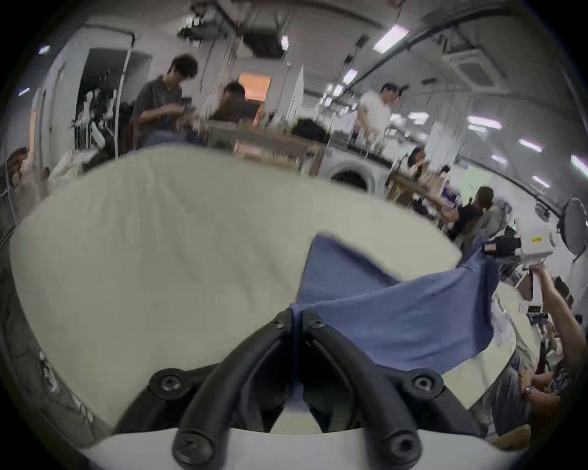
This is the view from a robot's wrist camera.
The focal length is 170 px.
<question>Depth-wise, the spot at (x=386, y=174) or the spot at (x=234, y=333): which comes first?</question>
<answer>the spot at (x=234, y=333)</answer>
<question>Could you estimate how far the spot at (x=167, y=205) is from the camera?</question>
<answer>36.8 cm</answer>
<question>How far off is the spot at (x=204, y=296) from whoever took this picture?</question>
<answer>22.7 cm</answer>
<question>How far from the spot at (x=339, y=154) is the spot at (x=167, y=205)?</question>
<answer>122.0 cm</answer>
<question>Measured from the camera, is the spot at (x=280, y=155) farther than the spot at (x=147, y=289)? Yes or no?</question>
<answer>yes</answer>
<question>What's the distance to the spot at (x=339, y=154) from the camera position?</question>
<answer>122.6 cm</answer>
